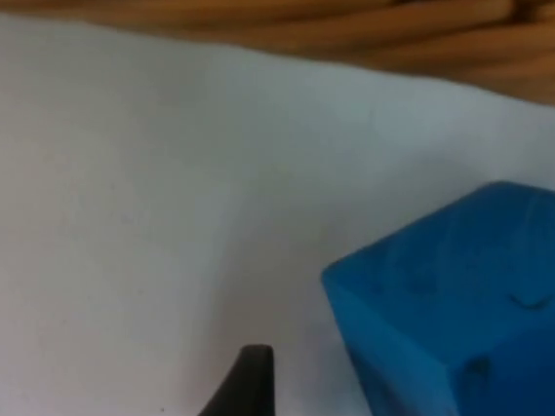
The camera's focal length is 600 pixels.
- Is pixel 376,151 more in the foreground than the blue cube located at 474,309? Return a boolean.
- false
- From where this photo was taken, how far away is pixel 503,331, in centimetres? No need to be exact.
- Measured from the camera, pixel 503,331 is 9 cm away.
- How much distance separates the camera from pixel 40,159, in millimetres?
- Measured from the camera, pixel 40,159 is 109 mm away.
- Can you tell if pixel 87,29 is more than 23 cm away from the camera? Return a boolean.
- false
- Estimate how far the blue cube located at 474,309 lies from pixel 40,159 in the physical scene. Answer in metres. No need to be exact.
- Pixel 40,159 and the blue cube located at 474,309 sit about 0.08 m from each other.
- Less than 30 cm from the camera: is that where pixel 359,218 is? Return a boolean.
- true
